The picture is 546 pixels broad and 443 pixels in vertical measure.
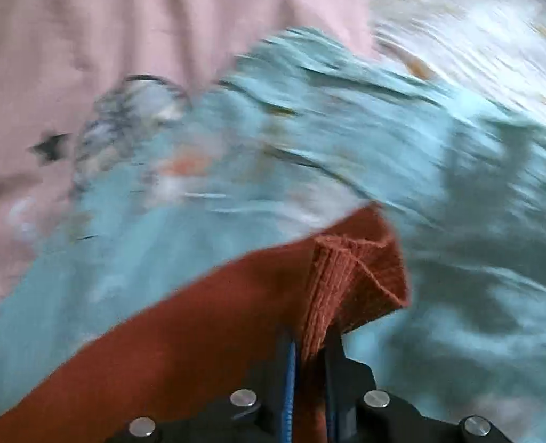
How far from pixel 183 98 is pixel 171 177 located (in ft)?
0.462

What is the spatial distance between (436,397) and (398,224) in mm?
87

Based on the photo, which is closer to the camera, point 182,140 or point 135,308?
point 135,308

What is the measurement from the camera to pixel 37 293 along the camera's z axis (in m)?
0.303

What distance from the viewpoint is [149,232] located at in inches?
9.40

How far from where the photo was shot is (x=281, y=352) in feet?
0.307

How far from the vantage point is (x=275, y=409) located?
70 mm

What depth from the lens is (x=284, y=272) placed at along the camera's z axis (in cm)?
16.3

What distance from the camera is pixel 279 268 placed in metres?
0.164

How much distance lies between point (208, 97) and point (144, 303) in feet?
0.747

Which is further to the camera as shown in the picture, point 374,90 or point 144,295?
point 374,90

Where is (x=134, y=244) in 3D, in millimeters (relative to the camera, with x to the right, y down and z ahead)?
(-108, 16, 240)

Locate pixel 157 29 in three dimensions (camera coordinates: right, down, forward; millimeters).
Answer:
(-141, -229, 325)

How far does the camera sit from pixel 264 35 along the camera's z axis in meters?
0.364

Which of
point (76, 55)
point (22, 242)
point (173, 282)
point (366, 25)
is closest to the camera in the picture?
point (173, 282)

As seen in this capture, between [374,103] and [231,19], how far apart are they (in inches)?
9.56

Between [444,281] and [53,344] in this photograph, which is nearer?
[444,281]

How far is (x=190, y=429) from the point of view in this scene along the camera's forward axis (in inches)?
2.49

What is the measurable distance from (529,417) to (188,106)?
1.254ft

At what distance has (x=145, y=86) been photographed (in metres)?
0.342

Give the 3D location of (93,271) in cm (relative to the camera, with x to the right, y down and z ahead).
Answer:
(-15.7, 4.0, 25.2)

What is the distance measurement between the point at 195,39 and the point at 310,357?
1.225ft

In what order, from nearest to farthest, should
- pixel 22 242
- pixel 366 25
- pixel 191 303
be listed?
pixel 191 303
pixel 22 242
pixel 366 25
